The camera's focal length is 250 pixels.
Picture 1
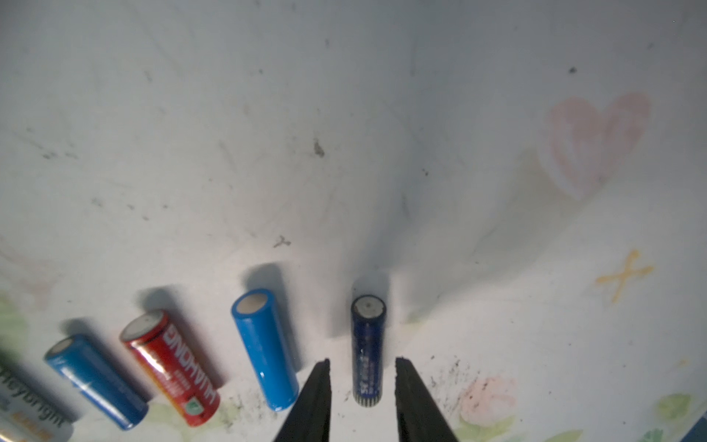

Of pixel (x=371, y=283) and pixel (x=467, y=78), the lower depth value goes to pixel (x=467, y=78).
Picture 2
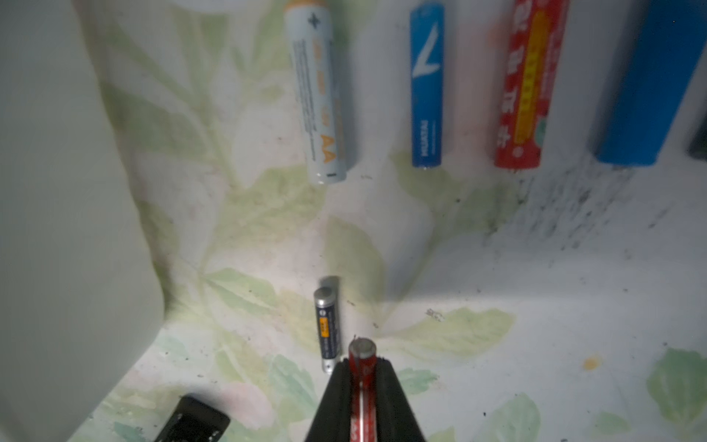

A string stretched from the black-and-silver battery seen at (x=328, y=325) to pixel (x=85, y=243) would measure 4 inches.
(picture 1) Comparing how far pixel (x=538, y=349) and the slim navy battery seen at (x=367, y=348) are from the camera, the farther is pixel (x=538, y=349).
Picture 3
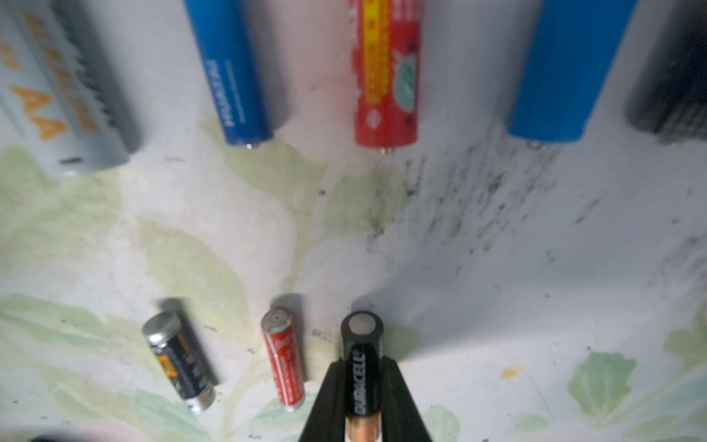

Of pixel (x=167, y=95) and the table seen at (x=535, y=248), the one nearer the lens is pixel (x=167, y=95).
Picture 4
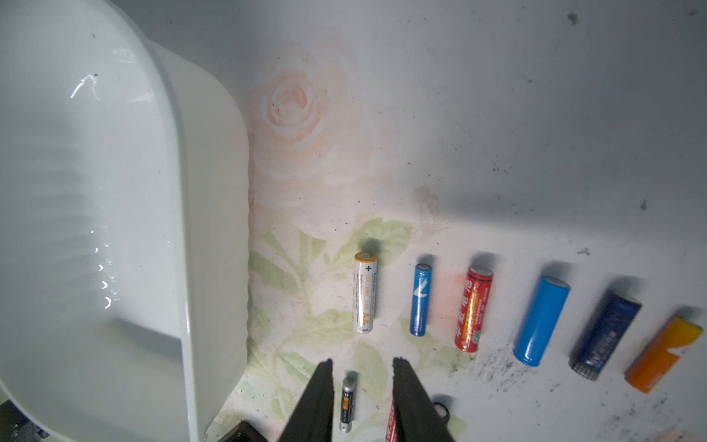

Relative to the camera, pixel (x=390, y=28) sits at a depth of 5 inches.
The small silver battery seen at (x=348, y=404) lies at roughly 7 inches from the camera.
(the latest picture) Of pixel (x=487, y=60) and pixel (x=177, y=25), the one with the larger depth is pixel (x=177, y=25).
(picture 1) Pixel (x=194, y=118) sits 3 inches from the camera.
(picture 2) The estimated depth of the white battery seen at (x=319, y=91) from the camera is 3 inches.
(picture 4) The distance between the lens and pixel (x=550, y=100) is 5 inches.
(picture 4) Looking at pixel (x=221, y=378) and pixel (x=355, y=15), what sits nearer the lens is pixel (x=355, y=15).
